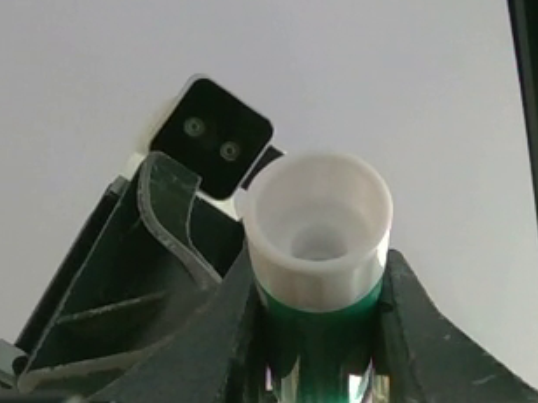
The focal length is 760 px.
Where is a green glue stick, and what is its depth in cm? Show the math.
Pixel: (315, 208)
Opposite edges: (259, 292), (378, 292)
Apparent size = 378 - 259 = 119 px
True size ~ 1.7 cm
Distance = focal length * true size / apparent size = 760 * 1.7 / 119 = 10.9 cm
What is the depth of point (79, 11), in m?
0.725
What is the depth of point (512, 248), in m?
0.946
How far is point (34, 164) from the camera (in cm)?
71.8
